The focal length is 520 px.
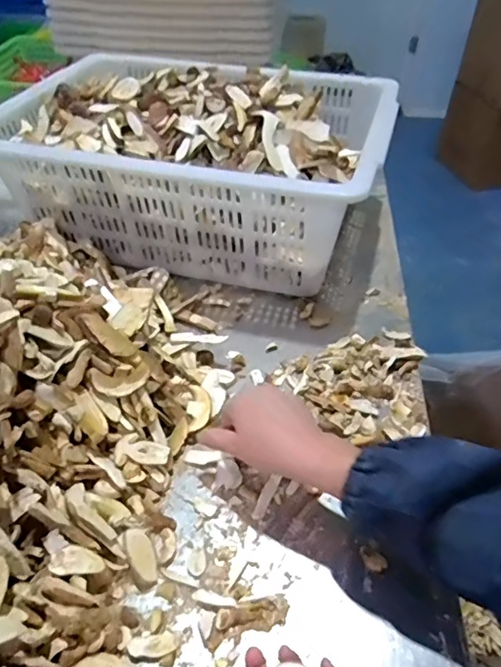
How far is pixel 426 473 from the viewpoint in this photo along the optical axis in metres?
0.376

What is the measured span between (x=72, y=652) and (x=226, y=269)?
0.513 meters

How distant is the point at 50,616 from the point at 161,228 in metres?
0.504

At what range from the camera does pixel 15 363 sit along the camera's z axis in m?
0.433

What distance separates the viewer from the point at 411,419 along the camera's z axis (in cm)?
58.3

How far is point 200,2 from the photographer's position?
97.8 centimetres

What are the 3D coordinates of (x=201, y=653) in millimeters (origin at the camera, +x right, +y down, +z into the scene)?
(-39, 257, 398)

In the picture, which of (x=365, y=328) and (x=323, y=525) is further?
(x=365, y=328)

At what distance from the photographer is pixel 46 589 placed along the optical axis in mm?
384

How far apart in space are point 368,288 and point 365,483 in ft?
1.406

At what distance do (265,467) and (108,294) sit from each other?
281mm

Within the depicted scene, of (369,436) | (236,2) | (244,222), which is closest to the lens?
(369,436)

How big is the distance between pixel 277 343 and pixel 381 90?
49.0cm

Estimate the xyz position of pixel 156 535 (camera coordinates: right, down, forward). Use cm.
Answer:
(-8.8, 19.0, 47.4)

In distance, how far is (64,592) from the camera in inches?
15.34

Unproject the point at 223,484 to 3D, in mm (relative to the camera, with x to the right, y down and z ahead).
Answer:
(-26, 151, 507)

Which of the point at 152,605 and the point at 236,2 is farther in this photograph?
the point at 236,2

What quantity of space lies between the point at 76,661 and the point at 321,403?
13.51 inches

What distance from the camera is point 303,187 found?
0.607 meters

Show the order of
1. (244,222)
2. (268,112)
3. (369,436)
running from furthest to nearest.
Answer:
(268,112) > (244,222) > (369,436)

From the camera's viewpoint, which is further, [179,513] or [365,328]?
[365,328]

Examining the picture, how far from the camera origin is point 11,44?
4.882 feet

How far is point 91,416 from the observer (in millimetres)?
494
